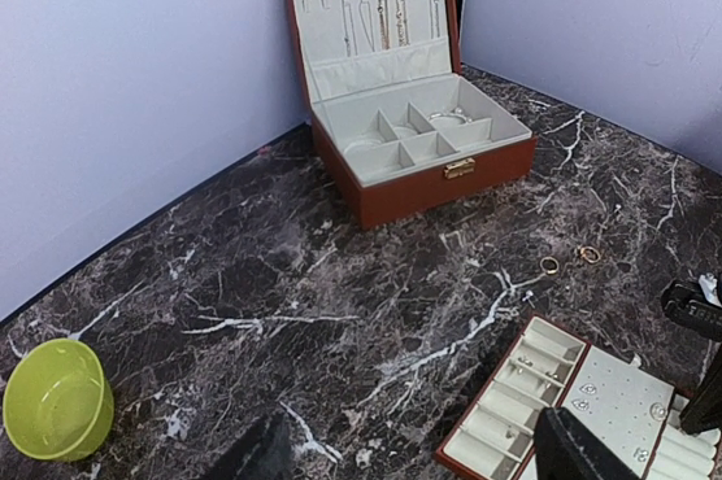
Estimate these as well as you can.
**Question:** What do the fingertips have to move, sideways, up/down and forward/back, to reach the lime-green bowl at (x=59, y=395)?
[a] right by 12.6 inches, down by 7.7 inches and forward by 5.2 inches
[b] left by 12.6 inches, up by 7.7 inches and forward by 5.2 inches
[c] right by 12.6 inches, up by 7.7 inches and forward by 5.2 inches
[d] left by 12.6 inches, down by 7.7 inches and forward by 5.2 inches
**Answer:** [d] left by 12.6 inches, down by 7.7 inches and forward by 5.2 inches

